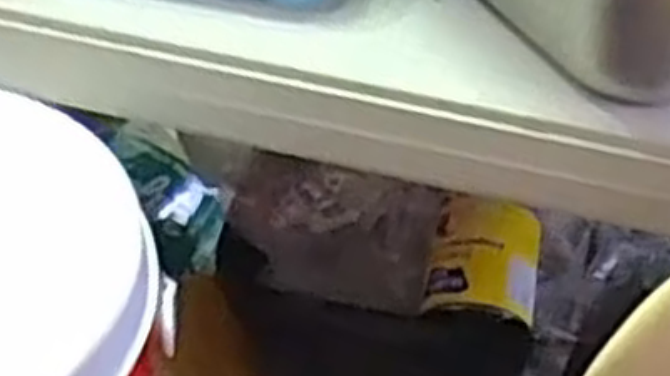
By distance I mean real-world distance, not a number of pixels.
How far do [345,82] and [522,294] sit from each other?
244 millimetres

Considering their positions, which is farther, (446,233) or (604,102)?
(446,233)

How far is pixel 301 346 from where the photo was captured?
0.732 meters

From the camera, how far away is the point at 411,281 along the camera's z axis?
717mm

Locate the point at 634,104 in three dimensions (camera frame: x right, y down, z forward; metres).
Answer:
(0.133, -0.037, 0.493)

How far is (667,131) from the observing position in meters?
0.488

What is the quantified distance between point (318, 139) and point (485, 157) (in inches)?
3.12

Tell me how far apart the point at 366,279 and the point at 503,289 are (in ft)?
0.287

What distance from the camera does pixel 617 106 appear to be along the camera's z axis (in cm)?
49.3

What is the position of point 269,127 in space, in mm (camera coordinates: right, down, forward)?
(-30, -28, 537)

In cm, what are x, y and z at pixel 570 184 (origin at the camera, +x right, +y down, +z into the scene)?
(10.5, -0.1, 49.8)

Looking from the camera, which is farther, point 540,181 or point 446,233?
point 446,233

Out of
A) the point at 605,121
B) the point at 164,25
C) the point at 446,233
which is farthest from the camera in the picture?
the point at 446,233

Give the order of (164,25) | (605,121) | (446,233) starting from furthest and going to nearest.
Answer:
(446,233) → (164,25) → (605,121)

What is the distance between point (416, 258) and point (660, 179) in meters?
0.261

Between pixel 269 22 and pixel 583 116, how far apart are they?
165mm

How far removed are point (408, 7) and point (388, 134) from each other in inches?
3.34

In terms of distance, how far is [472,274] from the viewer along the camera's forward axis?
70.0cm

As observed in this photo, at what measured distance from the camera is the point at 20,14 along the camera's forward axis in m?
0.561

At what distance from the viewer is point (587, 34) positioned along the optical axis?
1.569ft

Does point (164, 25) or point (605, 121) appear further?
point (164, 25)

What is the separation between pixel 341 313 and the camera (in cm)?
71.5

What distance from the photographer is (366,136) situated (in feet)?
1.712
